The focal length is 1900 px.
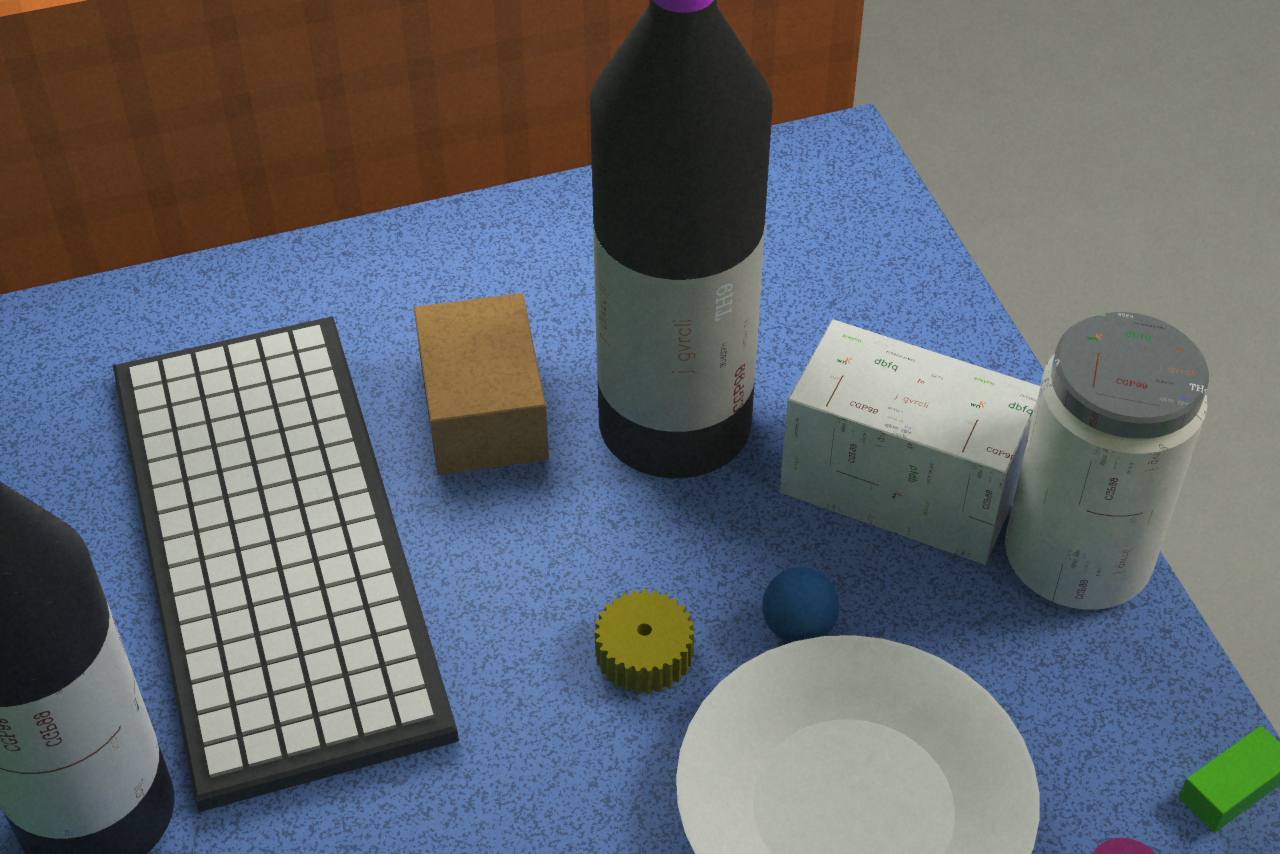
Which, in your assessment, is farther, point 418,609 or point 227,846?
point 418,609

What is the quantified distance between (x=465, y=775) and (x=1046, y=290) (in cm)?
149.7

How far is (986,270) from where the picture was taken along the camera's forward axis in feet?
7.542

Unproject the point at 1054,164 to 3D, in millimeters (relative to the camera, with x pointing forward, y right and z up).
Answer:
(2426, 530, 336)

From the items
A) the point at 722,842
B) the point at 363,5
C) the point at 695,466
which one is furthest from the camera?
the point at 363,5

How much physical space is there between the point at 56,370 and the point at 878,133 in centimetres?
54.4

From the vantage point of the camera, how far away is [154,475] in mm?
1039

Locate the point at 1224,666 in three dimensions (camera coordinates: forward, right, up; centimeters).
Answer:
(97.6, 30.1, -12.3)

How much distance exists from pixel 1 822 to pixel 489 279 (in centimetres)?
43.2

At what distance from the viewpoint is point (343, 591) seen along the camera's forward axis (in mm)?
988

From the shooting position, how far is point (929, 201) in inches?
47.62

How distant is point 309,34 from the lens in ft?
3.781

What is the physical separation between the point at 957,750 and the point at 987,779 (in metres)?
0.022

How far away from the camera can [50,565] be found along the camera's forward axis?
30.02 inches

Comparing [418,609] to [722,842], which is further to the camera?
[418,609]

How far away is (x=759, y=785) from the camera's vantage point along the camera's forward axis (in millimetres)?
926

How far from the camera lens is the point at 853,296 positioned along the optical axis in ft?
3.784
